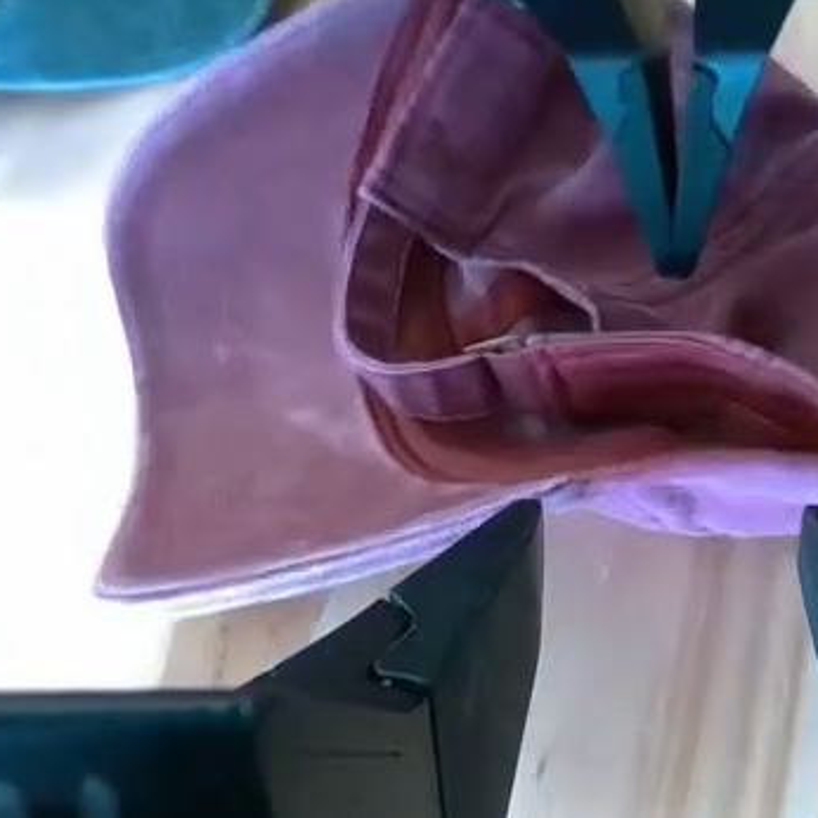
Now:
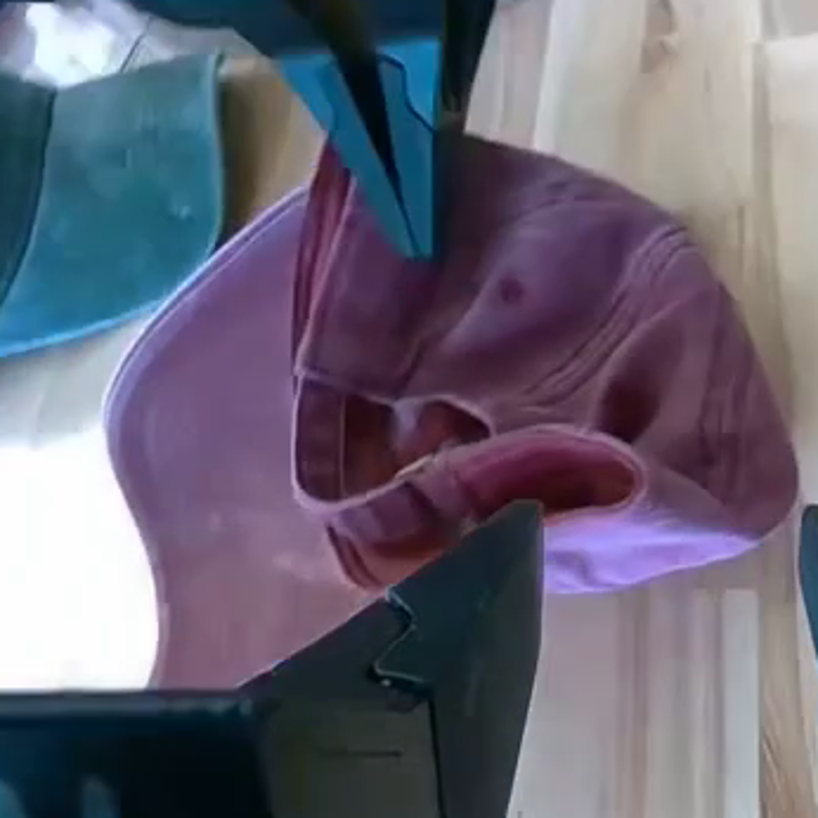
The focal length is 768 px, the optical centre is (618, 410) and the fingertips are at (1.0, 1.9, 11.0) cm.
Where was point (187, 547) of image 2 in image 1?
[184, 372]
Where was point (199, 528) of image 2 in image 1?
[202, 353]
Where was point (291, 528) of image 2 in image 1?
[318, 380]
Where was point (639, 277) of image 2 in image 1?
[790, 180]
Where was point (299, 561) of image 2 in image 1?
[323, 422]
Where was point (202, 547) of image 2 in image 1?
[202, 376]
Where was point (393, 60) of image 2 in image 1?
out of view
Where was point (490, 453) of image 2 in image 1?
[606, 348]
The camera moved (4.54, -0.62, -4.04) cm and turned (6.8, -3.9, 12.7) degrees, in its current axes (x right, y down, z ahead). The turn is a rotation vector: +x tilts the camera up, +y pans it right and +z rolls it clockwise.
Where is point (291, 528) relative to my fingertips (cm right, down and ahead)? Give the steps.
Match in image 1: (318, 380)
Lens distortion: small
Without the rotation = (318, 380) rotated by (-6.8, 3.9, -12.7) degrees = (385, 530)
Disparity in x = 385 - 291 = 94 px
Pixels from centre = 385 - 618 = -233 px
Depth = (focal length * move right - pixels from centre * move ahead) / disparity = (768 * 4.54 - (-233) * (-4.04)) / 94 = (3486.72 - 941.32) / 94 = 2545.4 / 94 = 27.1 cm
Right of the camera = (x - centre x) * depth / focal length = (291 - 618) * 27.1 / 768 = -11.5 cm
Down from the camera = (y - centre y) * depth / focal length = (528 - 410) * 27.1 / 768 = 4.2 cm
Offset = (right, down, depth) - fingertips = (-11.5, 4.2, 27.1) - (1.0, 1.9, 11.0) = (-12.5, 2.3, 16.1) cm
Between the fingers? no
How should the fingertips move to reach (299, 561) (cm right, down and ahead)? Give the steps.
Match in image 1: (323, 422)
Lens distortion: small
Without the rotation = (323, 422) rotated by (-6.8, 3.9, -12.7) degrees = (397, 570)
Disparity in x = 397 - 299 = 98 px
Pixels from centre = 397 - 618 = -221 px
Depth = (focal length * move right - pixels from centre * move ahead) / disparity = (768 * 4.54 - (-221) * (-4.04)) / 98 = (3486.72 - 892.84) / 98 = 2593.88 / 98 = 26.5 cm
Right of the camera = (x - centre x) * depth / focal length = (299 - 618) * 26.5 / 768 = -11.0 cm
Down from the camera = (y - centre y) * depth / focal length = (561 - 410) * 26.5 / 768 = 5.2 cm
Offset = (right, down, depth) - fingertips = (-11.0, 5.2, 26.5) - (1.0, 1.9, 11.0) = (-12.0, 3.3, 15.5) cm
Between the fingers? no
